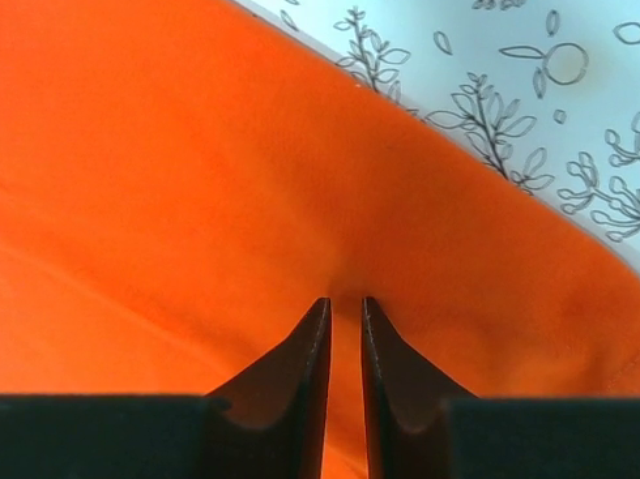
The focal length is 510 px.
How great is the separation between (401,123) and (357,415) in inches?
3.98

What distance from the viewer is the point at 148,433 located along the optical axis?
3.3 centimetres

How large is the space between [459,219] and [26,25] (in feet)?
0.427

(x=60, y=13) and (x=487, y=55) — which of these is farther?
(x=60, y=13)

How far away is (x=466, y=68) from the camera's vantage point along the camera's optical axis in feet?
0.390

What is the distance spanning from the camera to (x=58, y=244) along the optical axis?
0.180 m

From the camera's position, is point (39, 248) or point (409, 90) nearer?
point (409, 90)

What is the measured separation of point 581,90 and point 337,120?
2.30 inches

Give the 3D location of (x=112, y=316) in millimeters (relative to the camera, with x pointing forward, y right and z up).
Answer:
(189, -75, -28)

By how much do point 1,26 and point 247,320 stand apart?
110 millimetres

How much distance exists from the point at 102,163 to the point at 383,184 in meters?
0.086

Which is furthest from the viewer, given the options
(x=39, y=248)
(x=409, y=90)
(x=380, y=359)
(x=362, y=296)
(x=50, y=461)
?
(x=39, y=248)

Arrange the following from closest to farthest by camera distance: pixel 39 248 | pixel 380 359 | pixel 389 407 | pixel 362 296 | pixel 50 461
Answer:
pixel 50 461
pixel 389 407
pixel 380 359
pixel 362 296
pixel 39 248

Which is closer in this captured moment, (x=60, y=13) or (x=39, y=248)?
(x=60, y=13)

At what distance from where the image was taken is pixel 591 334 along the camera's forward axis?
0.457 feet

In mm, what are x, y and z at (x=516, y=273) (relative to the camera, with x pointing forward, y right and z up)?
(138, 54, -9)

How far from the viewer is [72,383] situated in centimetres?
21.1

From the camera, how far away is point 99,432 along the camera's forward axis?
0.034 meters

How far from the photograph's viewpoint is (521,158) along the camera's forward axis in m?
0.125

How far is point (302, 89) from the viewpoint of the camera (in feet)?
0.432

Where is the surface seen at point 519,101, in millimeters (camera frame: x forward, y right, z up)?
(119, 47, 33)

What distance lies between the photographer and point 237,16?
0.128 m

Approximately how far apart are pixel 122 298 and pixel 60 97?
0.229 ft
